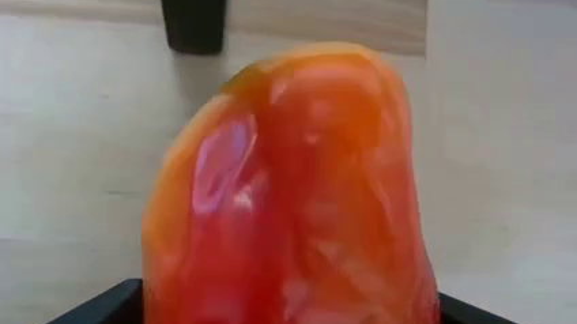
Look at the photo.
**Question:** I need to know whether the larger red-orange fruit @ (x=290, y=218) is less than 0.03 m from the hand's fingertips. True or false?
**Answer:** false

